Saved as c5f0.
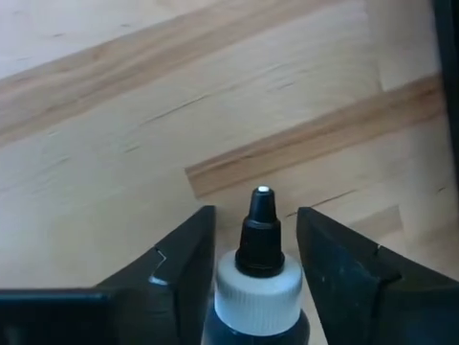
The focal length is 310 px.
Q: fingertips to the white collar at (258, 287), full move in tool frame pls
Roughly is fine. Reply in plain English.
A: 0 inches to the left, 0 inches down and 1 inch back, gripper frame.
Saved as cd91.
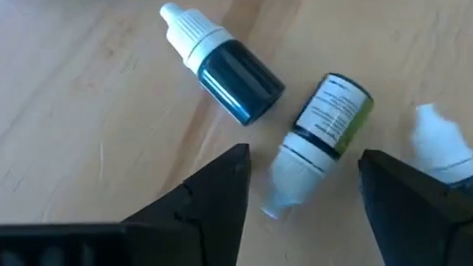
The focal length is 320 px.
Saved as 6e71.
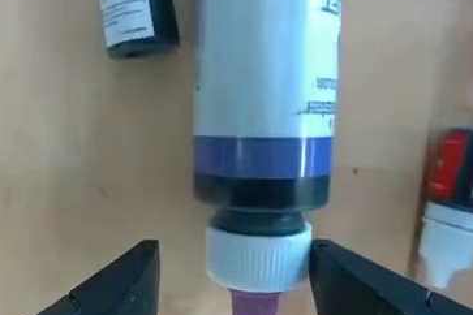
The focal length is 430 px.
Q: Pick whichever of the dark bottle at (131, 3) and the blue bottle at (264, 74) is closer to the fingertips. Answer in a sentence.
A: It would be the blue bottle.
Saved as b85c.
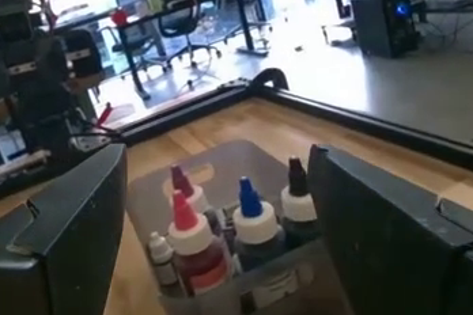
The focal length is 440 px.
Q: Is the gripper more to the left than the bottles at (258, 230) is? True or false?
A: true
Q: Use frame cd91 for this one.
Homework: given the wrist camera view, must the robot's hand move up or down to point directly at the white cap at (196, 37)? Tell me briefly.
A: Up, in the image.
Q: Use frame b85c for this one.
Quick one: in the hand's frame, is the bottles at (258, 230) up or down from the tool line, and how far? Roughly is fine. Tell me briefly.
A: Just 5 inches down.
